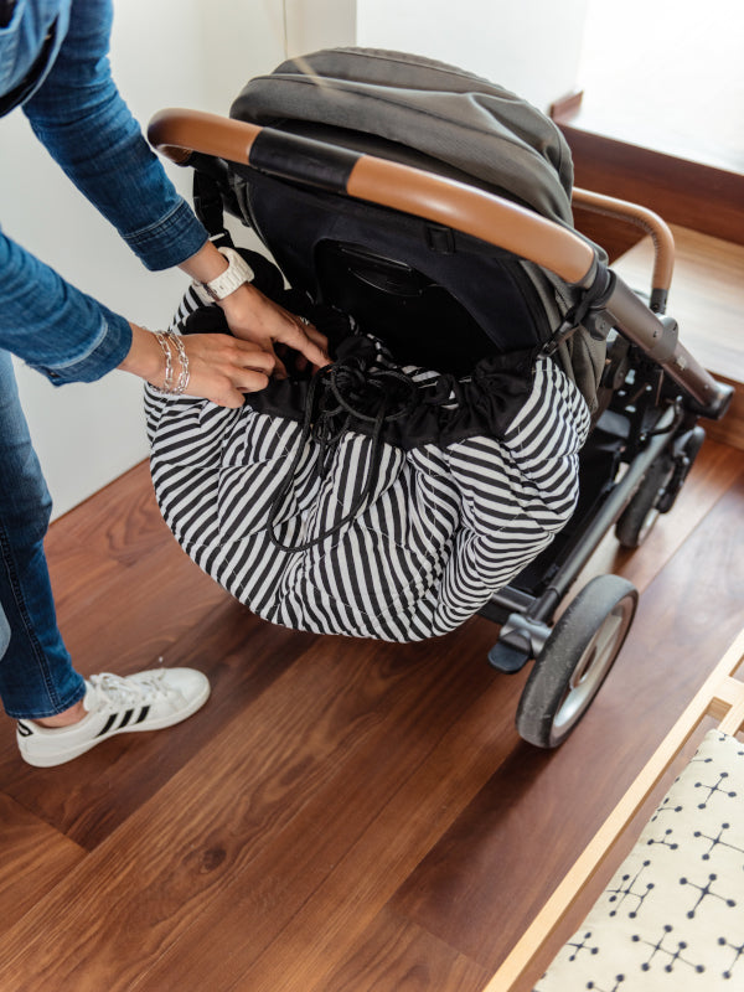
Operator: 2.2 ft: is the black and white striped bag wider than that?
a: Yes
b: No
Robot: b
Operator: which is deeper the white sneaker or the silver bracelet at (182,363)
a: the silver bracelet
b: the white sneaker
Robot: b
